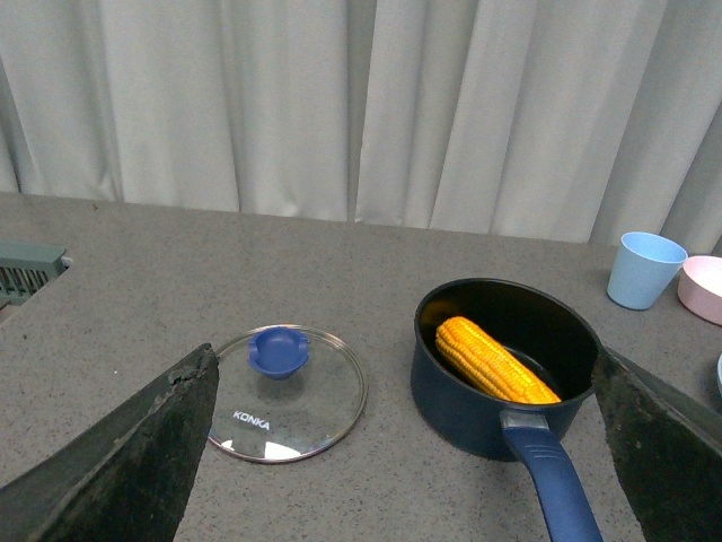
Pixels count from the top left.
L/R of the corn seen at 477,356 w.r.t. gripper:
right
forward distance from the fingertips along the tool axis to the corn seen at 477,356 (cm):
24.9
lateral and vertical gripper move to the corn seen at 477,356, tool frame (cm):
10.0 to the right, 20.7 down
